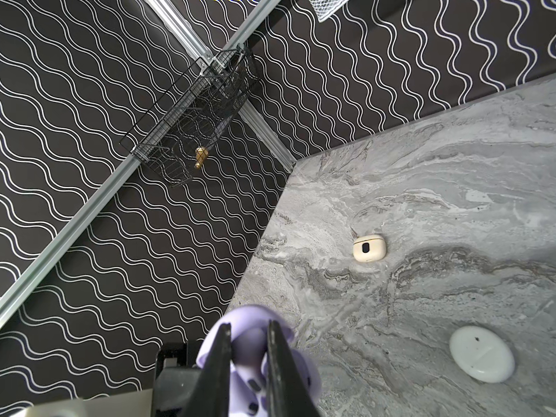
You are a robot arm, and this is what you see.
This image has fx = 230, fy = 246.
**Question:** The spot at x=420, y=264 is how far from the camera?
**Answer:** From the viewpoint of this photo, the spot at x=420, y=264 is 384 millimeters away.

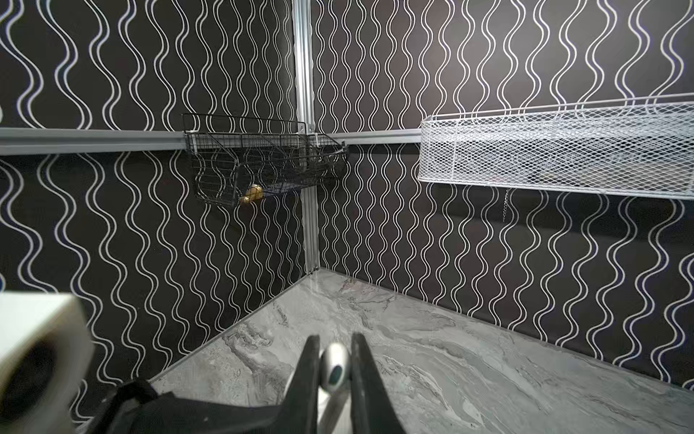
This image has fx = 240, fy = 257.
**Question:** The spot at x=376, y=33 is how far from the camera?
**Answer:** From the viewpoint of this photo, the spot at x=376, y=33 is 601 millimeters away.

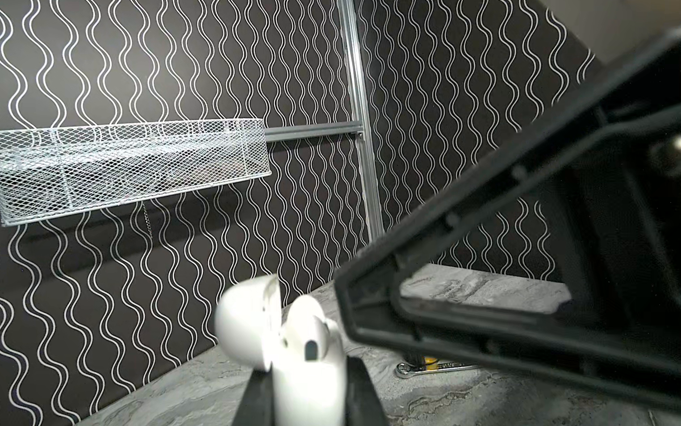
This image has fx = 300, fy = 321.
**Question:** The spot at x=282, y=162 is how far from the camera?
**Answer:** From the viewpoint of this photo, the spot at x=282, y=162 is 780 millimeters away.

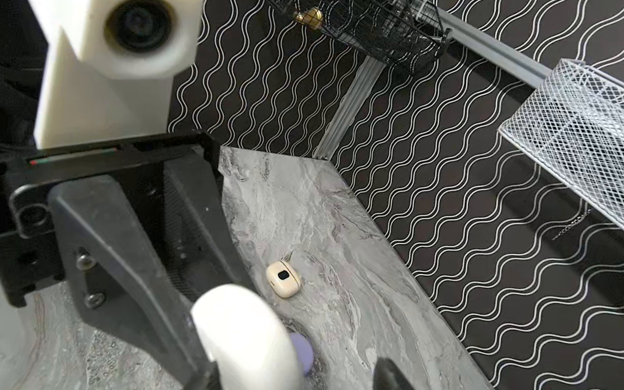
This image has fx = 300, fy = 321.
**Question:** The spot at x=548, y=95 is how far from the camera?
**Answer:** From the viewpoint of this photo, the spot at x=548, y=95 is 415 millimeters away.

